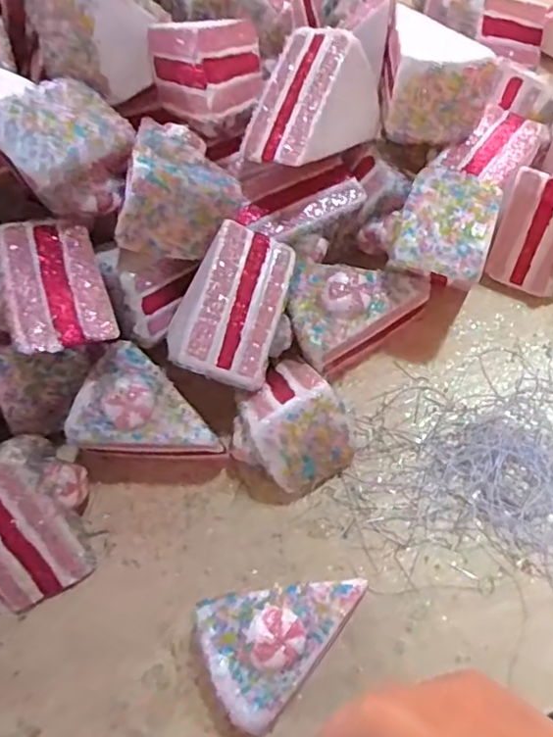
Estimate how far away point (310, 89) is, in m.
0.32
